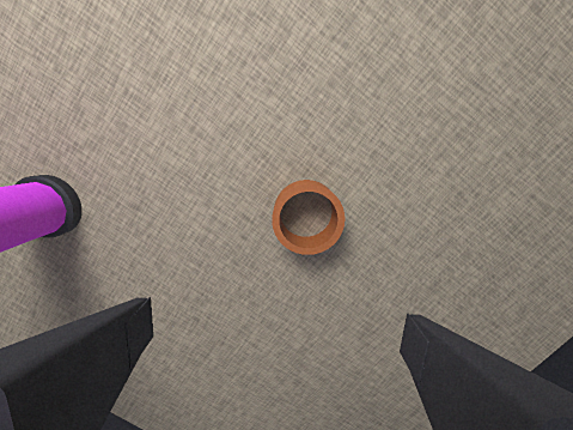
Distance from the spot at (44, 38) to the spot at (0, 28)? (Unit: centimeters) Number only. 5.6
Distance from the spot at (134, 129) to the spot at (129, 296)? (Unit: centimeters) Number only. 25.9
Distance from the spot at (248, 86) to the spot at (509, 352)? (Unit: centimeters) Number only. 58.8
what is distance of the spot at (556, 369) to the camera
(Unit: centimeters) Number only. 124.3
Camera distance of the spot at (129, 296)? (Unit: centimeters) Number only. 43.4
